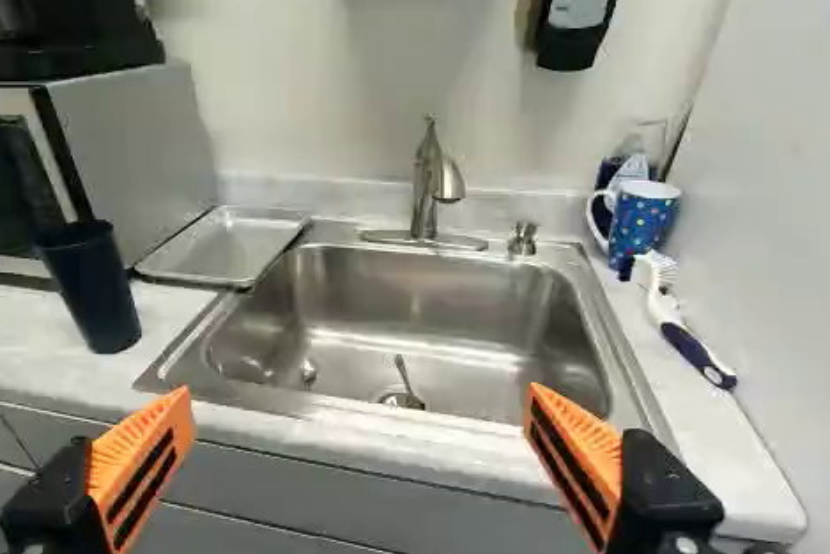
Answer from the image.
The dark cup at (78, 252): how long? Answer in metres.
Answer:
It measures roughly 0.176 metres.
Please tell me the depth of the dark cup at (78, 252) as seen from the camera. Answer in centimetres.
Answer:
Close to 49.5 centimetres.
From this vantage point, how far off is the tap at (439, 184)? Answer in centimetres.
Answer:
60.3 centimetres, roughly.
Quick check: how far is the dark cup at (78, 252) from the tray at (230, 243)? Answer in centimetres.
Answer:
About 38.5 centimetres apart.
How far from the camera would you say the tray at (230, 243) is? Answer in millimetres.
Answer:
The tray at (230, 243) sits about 868 millimetres away.
